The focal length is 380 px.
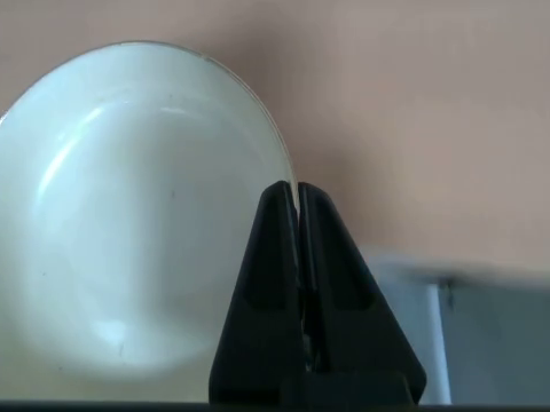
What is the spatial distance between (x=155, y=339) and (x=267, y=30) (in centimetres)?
20.5

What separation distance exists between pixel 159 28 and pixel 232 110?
6.81 inches

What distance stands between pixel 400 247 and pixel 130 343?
13.4 cm

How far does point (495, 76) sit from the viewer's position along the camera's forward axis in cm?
21.2

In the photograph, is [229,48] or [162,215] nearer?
[162,215]

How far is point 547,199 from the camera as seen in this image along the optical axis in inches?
7.36

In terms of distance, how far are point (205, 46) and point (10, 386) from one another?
0.724 feet

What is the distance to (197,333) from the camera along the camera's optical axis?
0.146 m

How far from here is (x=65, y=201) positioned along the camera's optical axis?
0.528 ft

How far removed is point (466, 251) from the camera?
0.613 ft

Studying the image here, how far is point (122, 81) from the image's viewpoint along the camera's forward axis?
15.1cm

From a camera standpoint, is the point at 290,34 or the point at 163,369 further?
the point at 290,34

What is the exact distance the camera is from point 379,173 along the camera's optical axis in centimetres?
20.7

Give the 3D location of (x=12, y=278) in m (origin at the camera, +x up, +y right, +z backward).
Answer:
(-0.030, -0.108, -0.151)

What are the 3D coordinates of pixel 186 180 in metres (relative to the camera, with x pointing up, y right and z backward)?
(0.011, -0.037, -0.154)

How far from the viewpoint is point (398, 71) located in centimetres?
22.4

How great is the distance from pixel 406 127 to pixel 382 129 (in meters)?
0.013

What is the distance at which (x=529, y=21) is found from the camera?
0.218 metres

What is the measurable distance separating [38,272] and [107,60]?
0.093 metres

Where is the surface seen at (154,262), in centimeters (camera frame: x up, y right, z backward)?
(-2.3, -5.0, -15.4)

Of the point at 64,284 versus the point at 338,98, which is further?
the point at 338,98
